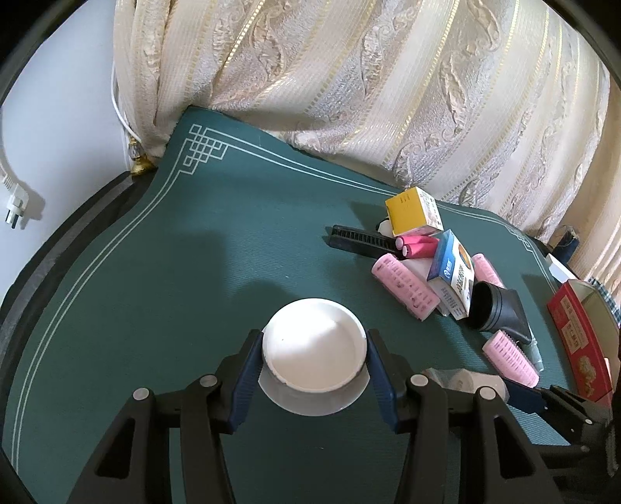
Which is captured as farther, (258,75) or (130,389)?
(258,75)

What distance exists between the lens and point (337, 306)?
12.0cm

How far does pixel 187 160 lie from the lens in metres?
0.312

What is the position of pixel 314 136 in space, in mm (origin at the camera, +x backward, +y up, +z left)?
(-352, 226, -2)

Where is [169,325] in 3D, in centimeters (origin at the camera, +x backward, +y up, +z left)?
(-16.3, -4.3, 11.5)

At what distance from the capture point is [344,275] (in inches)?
9.05

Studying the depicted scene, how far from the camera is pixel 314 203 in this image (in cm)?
31.8

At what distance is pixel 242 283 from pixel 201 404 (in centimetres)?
14.8

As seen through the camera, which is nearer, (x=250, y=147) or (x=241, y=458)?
(x=241, y=458)

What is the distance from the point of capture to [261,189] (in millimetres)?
321

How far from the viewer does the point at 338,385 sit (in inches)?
3.83

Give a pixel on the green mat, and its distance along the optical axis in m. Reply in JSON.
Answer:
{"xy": [194, 252], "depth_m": 0.223}

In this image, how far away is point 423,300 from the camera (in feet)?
0.624

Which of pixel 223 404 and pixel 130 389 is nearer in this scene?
pixel 223 404

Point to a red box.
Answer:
(578, 340)

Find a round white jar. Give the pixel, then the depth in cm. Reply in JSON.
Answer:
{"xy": [314, 351], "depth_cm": 11.0}

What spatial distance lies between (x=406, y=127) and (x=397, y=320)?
0.301m

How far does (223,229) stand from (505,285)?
1.265 feet

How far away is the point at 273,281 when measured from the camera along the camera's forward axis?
0.212m

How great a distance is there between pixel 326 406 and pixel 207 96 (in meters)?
0.370
